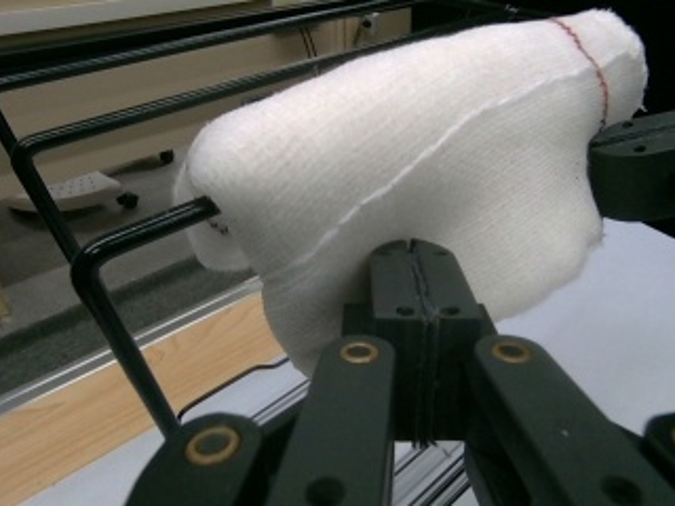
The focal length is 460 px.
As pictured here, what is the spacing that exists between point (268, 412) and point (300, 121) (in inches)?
11.72

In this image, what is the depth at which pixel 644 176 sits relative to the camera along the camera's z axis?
0.118 meters

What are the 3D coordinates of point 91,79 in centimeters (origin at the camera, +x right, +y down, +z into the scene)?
(-59.3, -42.1, 113.3)

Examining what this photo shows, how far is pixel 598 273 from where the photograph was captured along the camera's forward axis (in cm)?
45.1

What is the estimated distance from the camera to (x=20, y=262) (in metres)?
1.474

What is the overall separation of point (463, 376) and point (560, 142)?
8.8 cm

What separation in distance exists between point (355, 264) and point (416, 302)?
0.022m

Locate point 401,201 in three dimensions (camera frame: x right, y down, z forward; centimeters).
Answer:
(1.4, -1.1, 10.1)

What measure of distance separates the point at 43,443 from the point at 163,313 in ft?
3.206

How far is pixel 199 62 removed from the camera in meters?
1.254

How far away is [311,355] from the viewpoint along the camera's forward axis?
0.088m

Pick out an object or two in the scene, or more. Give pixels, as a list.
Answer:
- black rack bar (140, 239)

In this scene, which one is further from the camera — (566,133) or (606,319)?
(606,319)

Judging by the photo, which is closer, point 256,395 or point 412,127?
point 412,127

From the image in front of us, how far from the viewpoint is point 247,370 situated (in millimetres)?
390

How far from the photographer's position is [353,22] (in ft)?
4.675

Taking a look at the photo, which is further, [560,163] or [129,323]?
[129,323]

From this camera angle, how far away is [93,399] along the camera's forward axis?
14.99 inches
